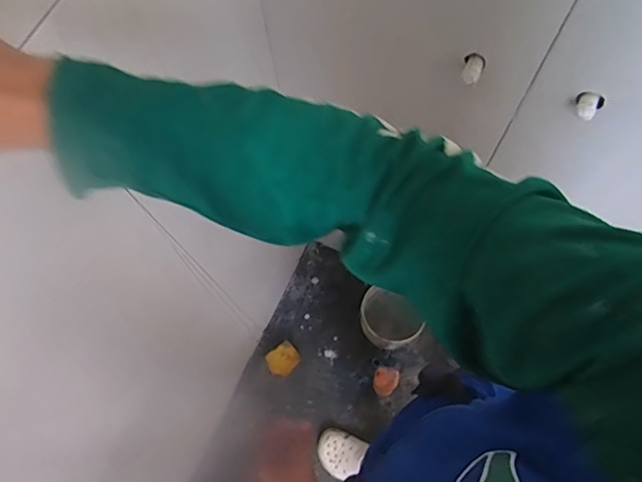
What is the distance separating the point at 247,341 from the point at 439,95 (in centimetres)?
99.3

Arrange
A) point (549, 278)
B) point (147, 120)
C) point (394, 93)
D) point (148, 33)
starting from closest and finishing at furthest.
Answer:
point (549, 278) → point (147, 120) → point (148, 33) → point (394, 93)

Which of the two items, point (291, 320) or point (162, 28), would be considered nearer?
point (162, 28)

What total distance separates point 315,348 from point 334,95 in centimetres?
99.7

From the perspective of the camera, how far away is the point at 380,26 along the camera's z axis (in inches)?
23.72

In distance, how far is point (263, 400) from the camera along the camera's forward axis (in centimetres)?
146.1

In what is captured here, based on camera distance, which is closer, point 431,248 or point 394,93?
point 431,248

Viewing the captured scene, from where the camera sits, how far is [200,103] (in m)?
0.299

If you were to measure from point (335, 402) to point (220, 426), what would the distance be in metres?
0.339

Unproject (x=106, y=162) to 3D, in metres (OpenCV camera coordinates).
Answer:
(-0.126, -0.046, 0.292)

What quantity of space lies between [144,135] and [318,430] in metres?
1.300

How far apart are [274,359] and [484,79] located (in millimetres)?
1050

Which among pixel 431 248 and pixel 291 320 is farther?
pixel 291 320

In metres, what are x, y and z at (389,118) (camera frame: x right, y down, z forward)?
(0.098, -0.176, 0.706)

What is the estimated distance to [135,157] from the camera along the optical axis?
295 millimetres

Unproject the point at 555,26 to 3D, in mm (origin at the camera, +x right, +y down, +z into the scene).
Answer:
(258, -236, 544)

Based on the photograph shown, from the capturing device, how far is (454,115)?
2.268 ft

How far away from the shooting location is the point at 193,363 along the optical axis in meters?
1.344

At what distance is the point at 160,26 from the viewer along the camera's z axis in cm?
51.4

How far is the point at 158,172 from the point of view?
30.4cm

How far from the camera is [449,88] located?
0.664m

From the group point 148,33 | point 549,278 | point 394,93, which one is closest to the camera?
point 549,278

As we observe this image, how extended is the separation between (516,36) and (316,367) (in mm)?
1144
